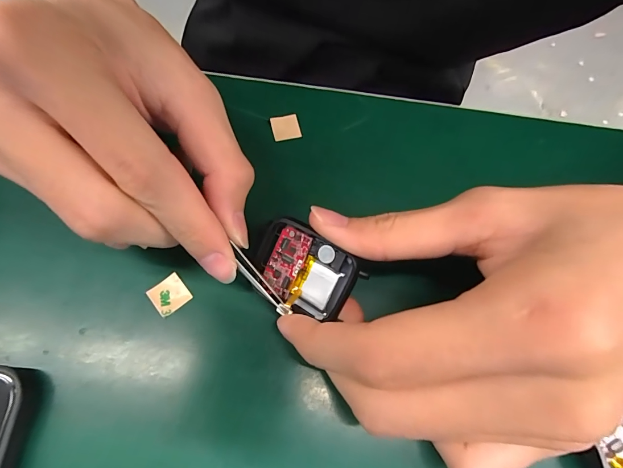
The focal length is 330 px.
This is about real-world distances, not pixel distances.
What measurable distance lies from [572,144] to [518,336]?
18.5cm

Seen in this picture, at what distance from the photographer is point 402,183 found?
180 millimetres

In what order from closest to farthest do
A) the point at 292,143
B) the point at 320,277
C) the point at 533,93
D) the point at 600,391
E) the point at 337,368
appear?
the point at 600,391 < the point at 337,368 < the point at 320,277 < the point at 292,143 < the point at 533,93

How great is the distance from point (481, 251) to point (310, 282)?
64 millimetres

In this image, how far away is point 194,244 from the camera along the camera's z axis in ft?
0.397

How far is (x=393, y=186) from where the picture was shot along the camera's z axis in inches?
7.04

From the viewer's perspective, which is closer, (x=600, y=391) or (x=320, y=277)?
(x=600, y=391)

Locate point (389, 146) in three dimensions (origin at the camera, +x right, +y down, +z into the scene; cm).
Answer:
(4.5, -5.0, 19.2)

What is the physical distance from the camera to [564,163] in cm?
20.2

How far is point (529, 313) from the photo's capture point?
79 mm

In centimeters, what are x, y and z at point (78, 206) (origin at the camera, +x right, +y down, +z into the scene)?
(-7.4, -0.9, 10.0)

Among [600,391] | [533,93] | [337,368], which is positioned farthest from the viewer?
[533,93]

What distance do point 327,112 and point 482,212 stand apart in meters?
0.113

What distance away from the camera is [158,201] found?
10.9 centimetres

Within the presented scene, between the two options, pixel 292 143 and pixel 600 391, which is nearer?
pixel 600 391

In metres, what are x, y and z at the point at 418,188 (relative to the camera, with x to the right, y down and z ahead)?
(0.057, -0.024, 0.177)

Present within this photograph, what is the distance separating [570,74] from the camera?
134.0 centimetres

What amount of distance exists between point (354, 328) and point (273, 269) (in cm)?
5.1

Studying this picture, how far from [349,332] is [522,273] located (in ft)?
0.167

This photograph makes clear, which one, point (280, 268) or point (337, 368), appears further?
point (280, 268)

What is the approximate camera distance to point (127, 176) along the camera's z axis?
0.102m

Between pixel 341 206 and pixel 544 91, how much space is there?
1484mm

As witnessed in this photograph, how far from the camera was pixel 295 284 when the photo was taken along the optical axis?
0.456ft
